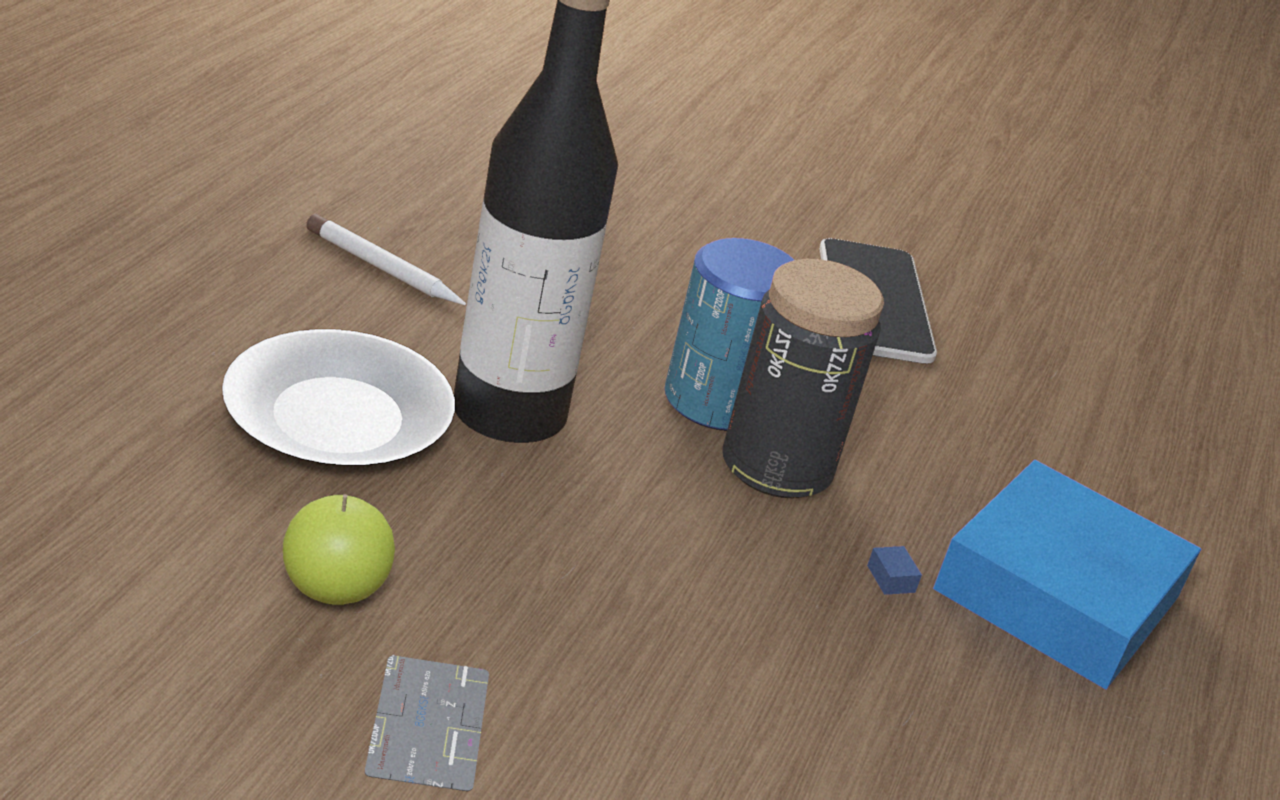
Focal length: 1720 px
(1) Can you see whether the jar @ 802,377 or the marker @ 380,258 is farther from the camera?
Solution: the marker
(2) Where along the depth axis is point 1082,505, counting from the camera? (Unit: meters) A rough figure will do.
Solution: roughly 1.08 meters
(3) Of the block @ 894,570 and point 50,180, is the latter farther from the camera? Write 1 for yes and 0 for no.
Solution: 1
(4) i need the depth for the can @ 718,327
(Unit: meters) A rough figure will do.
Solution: roughly 1.10 meters
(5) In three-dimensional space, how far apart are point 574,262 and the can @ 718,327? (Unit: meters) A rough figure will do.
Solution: roughly 0.12 meters
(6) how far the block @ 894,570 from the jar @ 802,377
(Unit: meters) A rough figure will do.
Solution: roughly 0.13 meters
